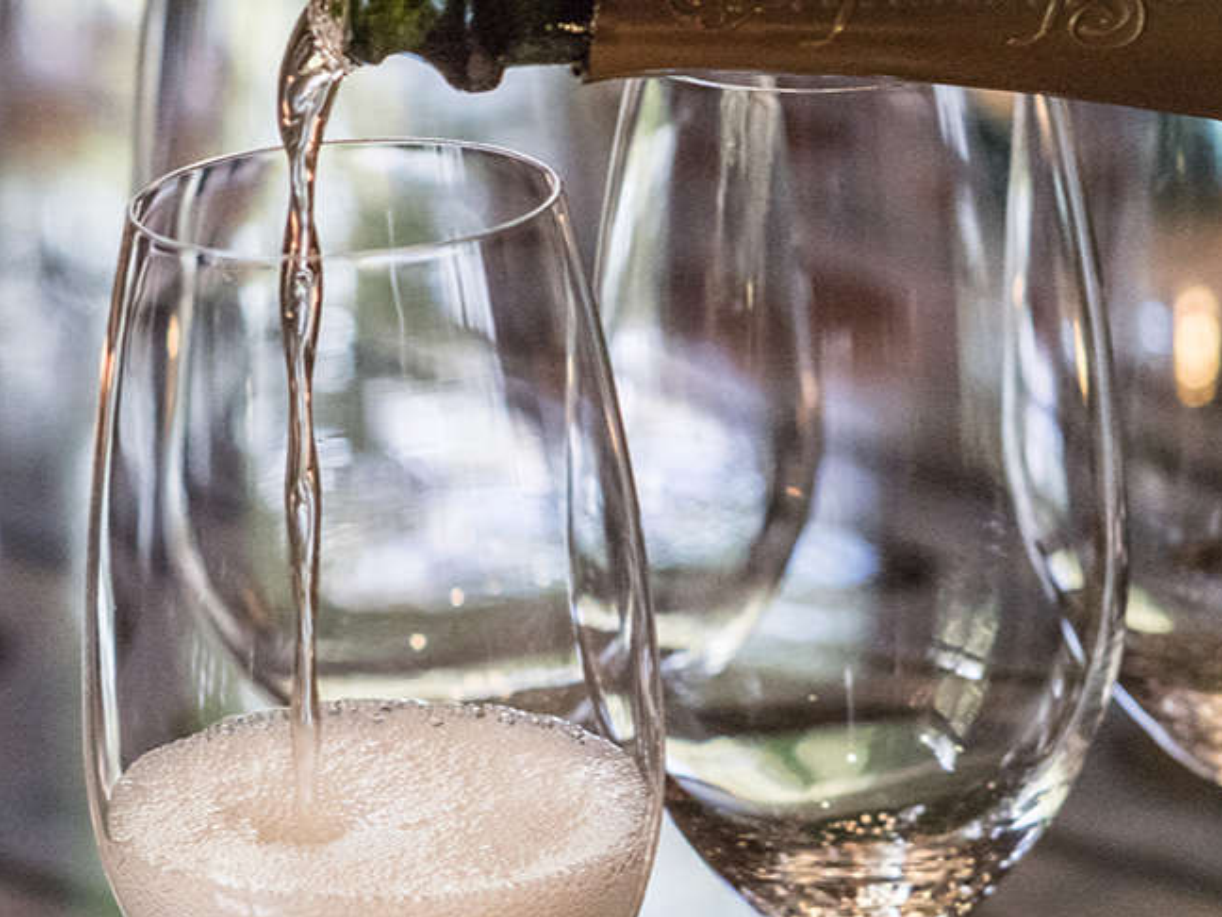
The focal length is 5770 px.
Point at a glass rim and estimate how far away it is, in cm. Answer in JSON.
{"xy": [353, 255], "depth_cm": 63.2}
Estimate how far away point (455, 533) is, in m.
0.642
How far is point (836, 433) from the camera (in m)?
0.669
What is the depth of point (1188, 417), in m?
0.703
